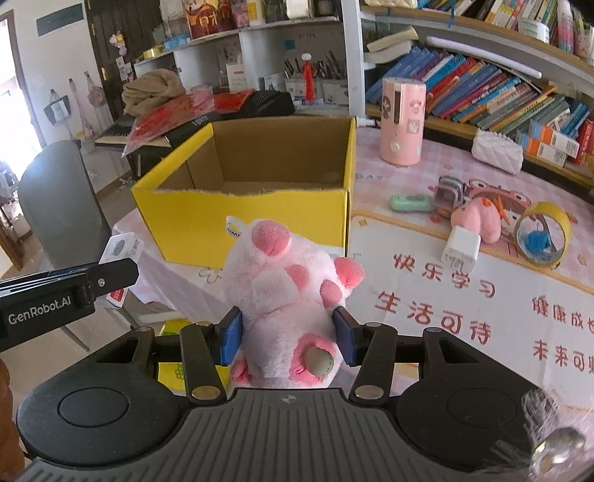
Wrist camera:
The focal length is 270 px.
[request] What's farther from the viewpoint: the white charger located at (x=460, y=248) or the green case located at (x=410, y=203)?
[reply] green case
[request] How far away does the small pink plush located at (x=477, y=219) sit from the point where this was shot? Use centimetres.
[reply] 30.2
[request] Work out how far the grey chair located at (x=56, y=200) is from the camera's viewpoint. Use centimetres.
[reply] 88.5
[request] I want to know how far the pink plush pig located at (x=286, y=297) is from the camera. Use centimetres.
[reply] 12.3
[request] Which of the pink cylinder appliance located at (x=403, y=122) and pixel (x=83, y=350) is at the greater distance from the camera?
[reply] pixel (x=83, y=350)
